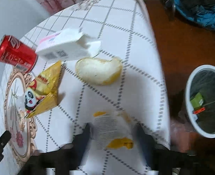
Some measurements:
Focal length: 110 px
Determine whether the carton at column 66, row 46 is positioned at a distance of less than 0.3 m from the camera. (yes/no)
Yes
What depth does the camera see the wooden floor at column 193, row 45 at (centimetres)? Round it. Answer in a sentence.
The depth of the wooden floor at column 193, row 45 is 53 cm.
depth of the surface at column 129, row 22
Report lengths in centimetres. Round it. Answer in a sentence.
From where the picture was taken, the surface at column 129, row 22 is about 17 cm away.
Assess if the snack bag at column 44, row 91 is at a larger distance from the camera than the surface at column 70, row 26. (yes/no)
No
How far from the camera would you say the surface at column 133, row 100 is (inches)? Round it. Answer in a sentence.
Along the camera's viewing axis, the surface at column 133, row 100 is 5 in out.
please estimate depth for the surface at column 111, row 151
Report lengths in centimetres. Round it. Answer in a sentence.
From the viewpoint of this photo, the surface at column 111, row 151 is 12 cm away.
